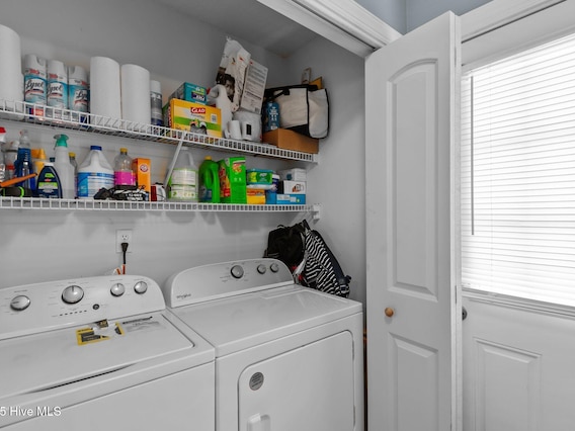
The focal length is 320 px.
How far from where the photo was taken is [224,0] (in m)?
1.89

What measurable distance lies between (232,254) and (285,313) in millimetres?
762

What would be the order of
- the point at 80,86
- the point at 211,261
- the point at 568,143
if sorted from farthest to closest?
the point at 211,261 → the point at 80,86 → the point at 568,143

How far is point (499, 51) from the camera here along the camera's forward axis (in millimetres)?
1460

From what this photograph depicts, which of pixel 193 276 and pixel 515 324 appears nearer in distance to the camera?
pixel 515 324

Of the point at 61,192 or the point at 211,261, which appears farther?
the point at 211,261

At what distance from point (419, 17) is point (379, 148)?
32.9 inches

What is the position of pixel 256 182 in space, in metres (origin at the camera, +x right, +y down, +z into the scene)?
(-0.19, -0.21, 2.03)

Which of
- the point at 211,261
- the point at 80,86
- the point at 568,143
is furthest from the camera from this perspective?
the point at 211,261

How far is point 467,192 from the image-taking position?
1.60 m

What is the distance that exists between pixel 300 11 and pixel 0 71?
47.3 inches

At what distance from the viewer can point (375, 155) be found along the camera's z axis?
160 centimetres

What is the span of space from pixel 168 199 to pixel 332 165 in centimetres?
109

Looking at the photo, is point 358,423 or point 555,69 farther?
point 358,423

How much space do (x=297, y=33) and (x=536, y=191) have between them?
1.77 meters

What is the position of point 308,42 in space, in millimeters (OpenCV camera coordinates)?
(154, -1266, 2335)

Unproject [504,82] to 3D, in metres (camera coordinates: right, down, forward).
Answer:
(1.01, -0.62, 1.47)

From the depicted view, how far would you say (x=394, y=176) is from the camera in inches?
60.7

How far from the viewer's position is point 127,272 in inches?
69.9

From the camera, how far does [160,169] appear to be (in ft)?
6.27

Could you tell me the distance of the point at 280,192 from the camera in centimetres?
225

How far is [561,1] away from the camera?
1.27 metres

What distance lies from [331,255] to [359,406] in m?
0.85
